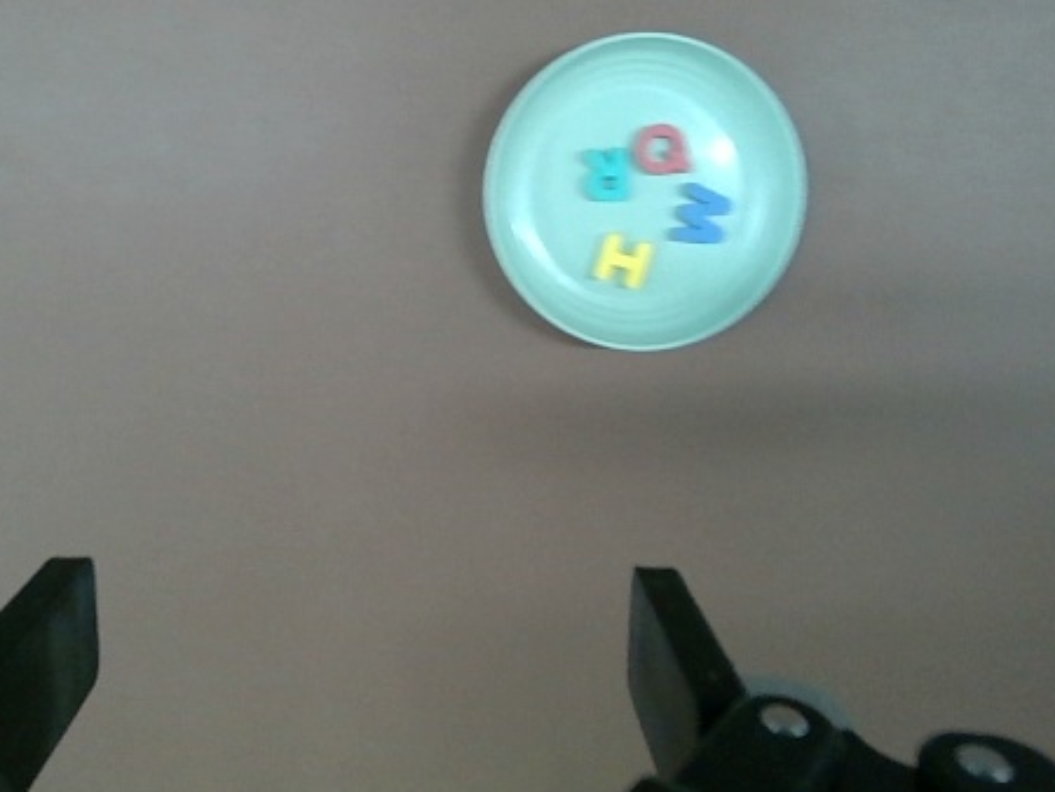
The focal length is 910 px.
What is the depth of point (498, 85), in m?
0.593
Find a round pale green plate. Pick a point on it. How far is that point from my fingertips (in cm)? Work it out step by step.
Where the fingertips would meet: pixel (365, 611), depth ≈ 16.4 cm
Round pale green plate: pixel (645, 165), depth ≈ 59.0 cm
Forward = object depth − fingertip depth = 59.0 − 16.4 = 42.6 cm
Right of the fingertips ≈ 15.5 cm
Down from the fingertips ≈ -12.9 cm
Total distance = √(forward² + right² + down²) = √(42.6² + 15.5² + (-12.9)²) = 47.1 cm
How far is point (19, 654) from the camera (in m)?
0.122
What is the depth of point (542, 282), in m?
0.592
